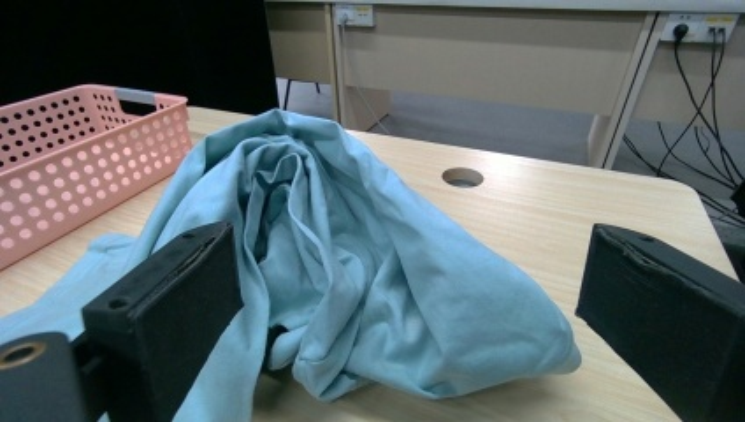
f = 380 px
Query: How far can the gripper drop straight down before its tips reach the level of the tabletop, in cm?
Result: 16.1
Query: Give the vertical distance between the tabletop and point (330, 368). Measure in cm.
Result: 4.8
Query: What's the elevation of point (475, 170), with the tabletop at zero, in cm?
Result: 0.0
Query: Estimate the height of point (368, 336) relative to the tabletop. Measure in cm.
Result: 3.9
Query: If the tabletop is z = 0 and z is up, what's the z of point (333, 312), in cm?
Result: 7.2
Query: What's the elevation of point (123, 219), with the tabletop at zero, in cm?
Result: 0.0
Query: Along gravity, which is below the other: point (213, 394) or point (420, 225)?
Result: point (213, 394)
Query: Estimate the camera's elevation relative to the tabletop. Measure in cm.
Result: 23.1
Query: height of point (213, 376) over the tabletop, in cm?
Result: 5.2
